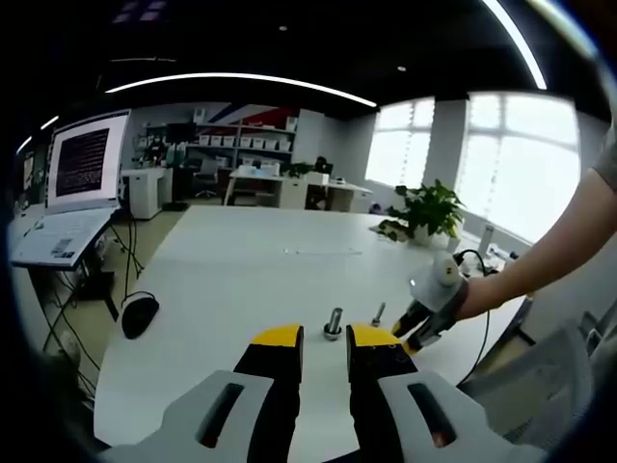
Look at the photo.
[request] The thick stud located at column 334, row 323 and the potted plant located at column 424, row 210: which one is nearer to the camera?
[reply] It looks like the thick stud is nearer.
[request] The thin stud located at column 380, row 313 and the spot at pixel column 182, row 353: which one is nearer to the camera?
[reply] It looks like the spot at pixel column 182, row 353 is nearer.
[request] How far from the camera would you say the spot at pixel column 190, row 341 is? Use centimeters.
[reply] About 26.6 cm.
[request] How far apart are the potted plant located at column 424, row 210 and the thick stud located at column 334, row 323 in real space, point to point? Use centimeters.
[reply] Approximately 81.2 cm.
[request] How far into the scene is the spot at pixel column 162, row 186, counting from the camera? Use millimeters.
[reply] Maybe 2947 mm.
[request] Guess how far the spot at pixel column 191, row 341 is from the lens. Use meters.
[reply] Depth: 0.266 m.
